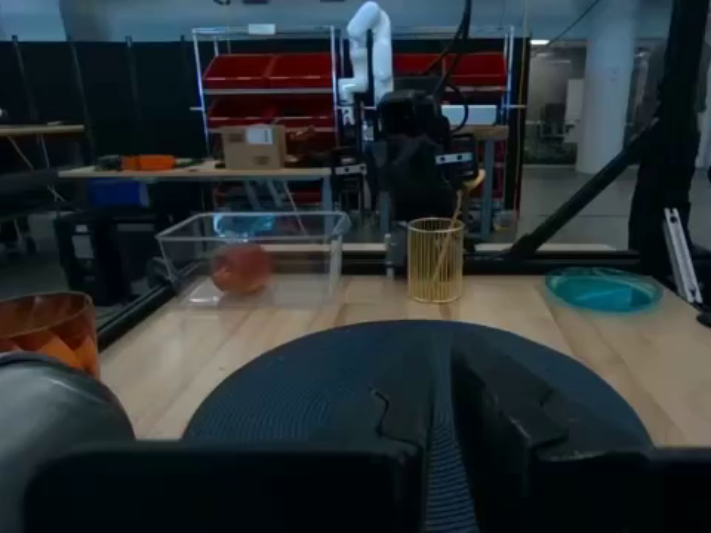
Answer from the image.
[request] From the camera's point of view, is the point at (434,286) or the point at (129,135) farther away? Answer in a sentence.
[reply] Comparing how far the point at (129,135) and the point at (434,286) are from the camera, the farther is the point at (129,135).
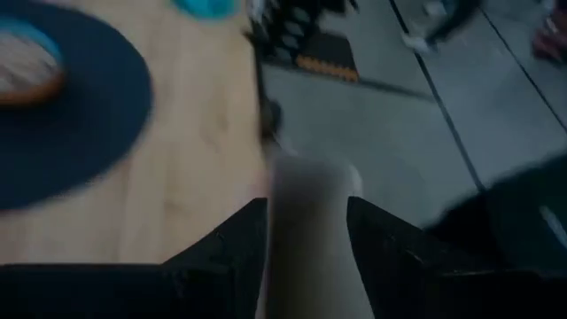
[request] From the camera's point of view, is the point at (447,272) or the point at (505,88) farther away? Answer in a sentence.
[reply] Comparing how far the point at (505,88) and the point at (447,272) are from the camera, the farther is the point at (505,88).
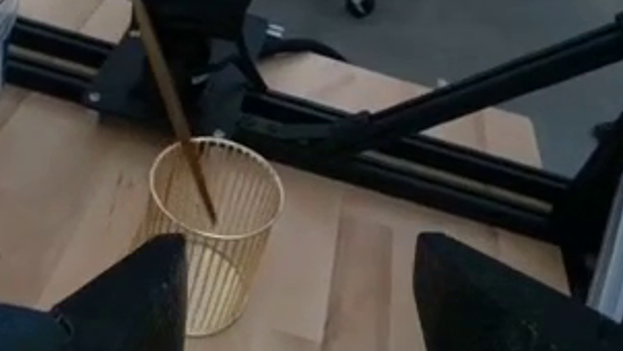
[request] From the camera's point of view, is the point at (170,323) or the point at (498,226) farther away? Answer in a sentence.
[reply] Comparing how far the point at (498,226) and the point at (170,323) are from the camera, the farther is the point at (498,226).
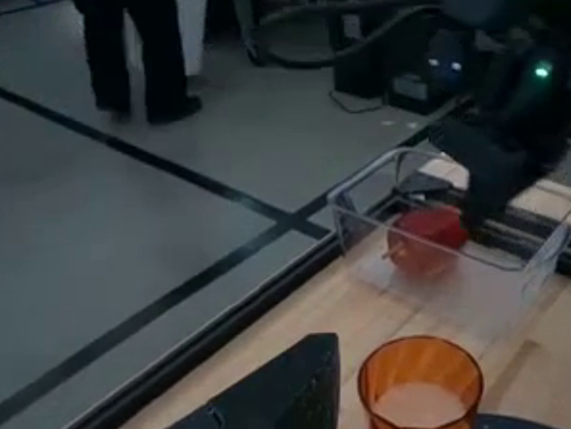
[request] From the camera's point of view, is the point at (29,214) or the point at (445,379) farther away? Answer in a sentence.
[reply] Comparing how far the point at (445,379) and the point at (29,214) are from the camera, the farther is the point at (29,214).
